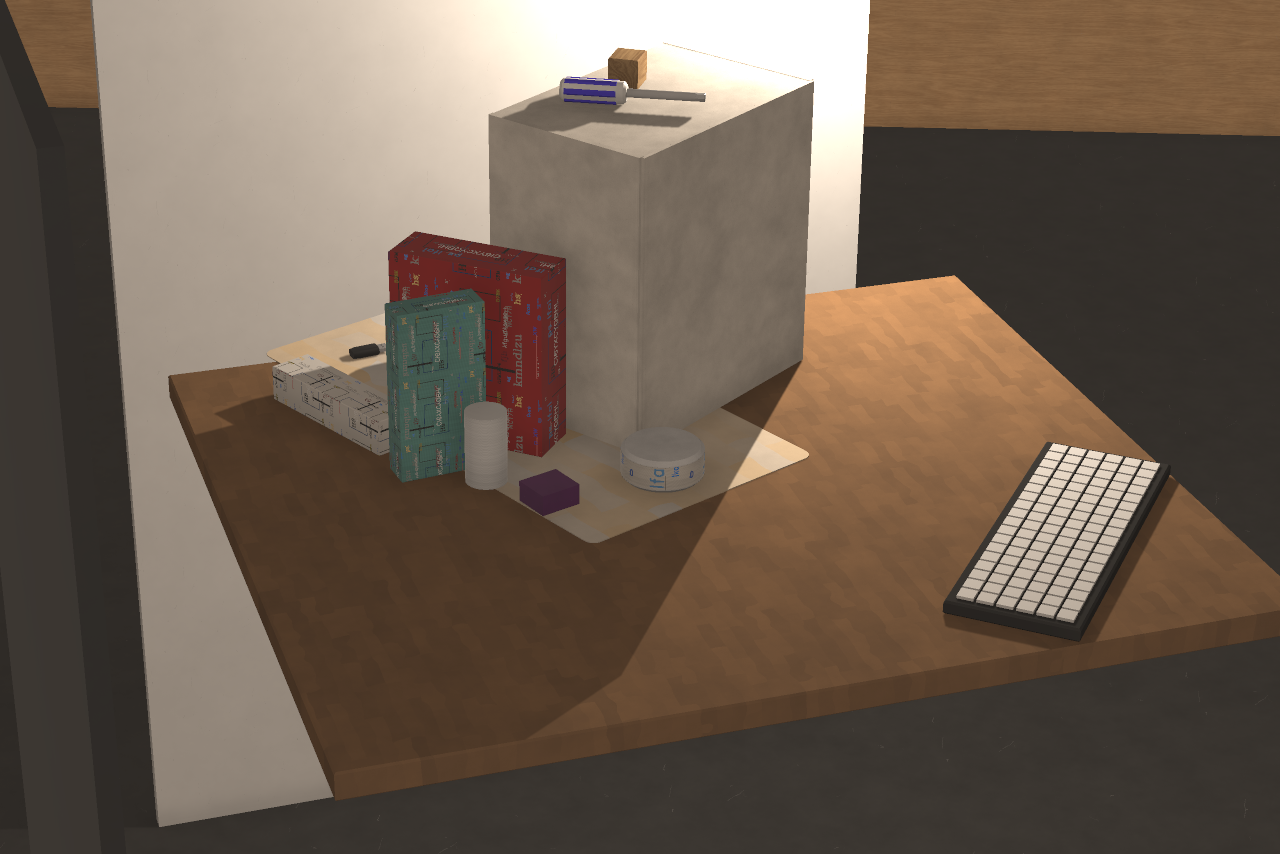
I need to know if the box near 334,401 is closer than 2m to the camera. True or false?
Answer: false
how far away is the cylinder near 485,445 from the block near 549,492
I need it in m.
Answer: 0.08m
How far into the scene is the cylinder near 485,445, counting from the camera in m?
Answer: 2.74m
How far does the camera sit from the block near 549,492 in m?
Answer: 2.71m
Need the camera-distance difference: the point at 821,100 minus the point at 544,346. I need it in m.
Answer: 0.69m
